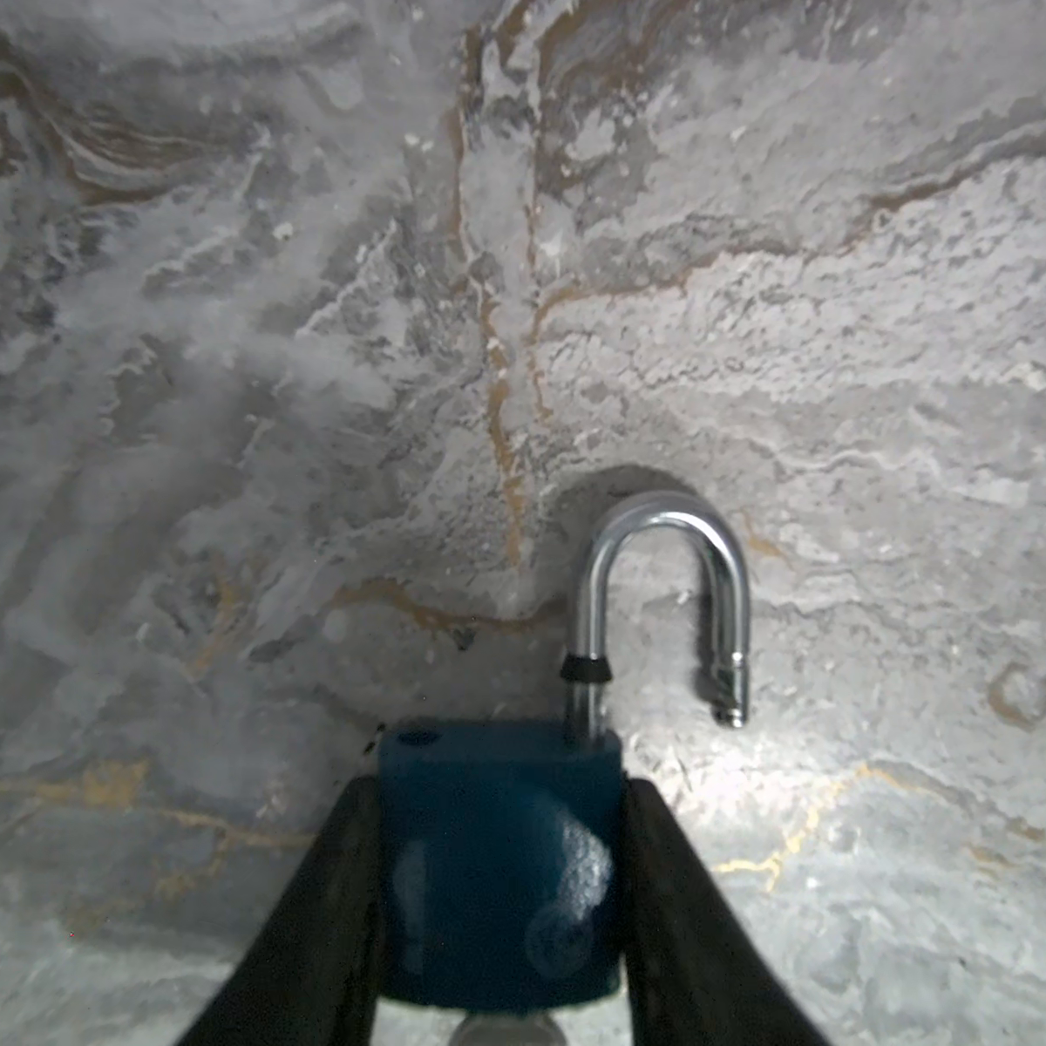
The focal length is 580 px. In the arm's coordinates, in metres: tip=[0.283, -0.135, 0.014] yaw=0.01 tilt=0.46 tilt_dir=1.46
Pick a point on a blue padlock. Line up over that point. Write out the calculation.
Blue padlock: at (499, 860)
Going straight down, the gripper lands at: (498, 804)
Error right in the image ≈ -0.001 m
Error up in the image ≈ 0.001 m
Image right, in the arm's axes = (cos(yaw), sin(yaw)) = (cos(0.01), sin(0.01)) = (1.000, 0.010)
Image up, in the arm's axes = (-sin(yaw), cos(yaw)) = (-0.010, 1.000)
Move = error right × image right + error up × image up = -0.001 × (1.000, 0.010) + 0.001 × (-0.010, 1.000) = (-0.001, 0.001) m
New position = tip + move = (0.283, -0.135) + (-0.001, 0.001) = (0.282, -0.134) m
Distance to move = √((-0.001)² + 0.001²) = 0.001 m
Lined up before moving (within 0.02 m)? 0.001 < 0.02, so yes
